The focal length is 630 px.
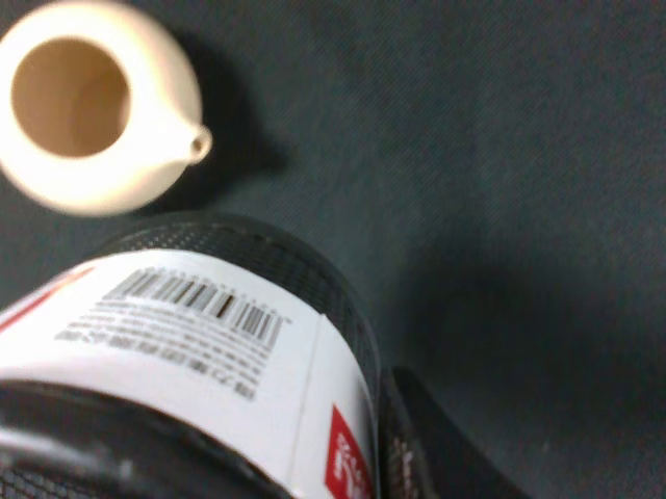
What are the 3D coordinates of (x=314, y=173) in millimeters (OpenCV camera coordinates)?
(-10, -39, 316)

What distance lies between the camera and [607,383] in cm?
32.7

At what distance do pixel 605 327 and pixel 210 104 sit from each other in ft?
0.748

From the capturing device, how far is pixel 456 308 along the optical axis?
32.2cm

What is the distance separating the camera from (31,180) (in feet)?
0.852

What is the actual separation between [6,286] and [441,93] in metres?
0.234

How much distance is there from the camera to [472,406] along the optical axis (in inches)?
12.76

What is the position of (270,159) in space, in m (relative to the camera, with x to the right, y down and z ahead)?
(-0.032, -0.045, 0.315)

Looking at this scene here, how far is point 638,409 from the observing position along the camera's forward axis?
32.8cm

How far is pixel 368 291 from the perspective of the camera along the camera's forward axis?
0.321 metres

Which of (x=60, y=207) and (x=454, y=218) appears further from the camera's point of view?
(x=454, y=218)

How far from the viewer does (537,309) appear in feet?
1.063

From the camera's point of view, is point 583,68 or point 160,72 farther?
point 583,68

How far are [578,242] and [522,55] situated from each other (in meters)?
0.098

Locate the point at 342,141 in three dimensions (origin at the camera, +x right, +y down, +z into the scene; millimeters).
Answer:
(4, -54, 316)

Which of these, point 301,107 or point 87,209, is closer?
point 87,209

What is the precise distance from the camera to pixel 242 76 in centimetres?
31.3

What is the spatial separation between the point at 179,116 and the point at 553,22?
190 millimetres

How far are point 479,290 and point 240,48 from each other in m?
0.169

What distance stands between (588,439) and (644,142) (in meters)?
0.153

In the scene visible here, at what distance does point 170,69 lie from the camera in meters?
0.261
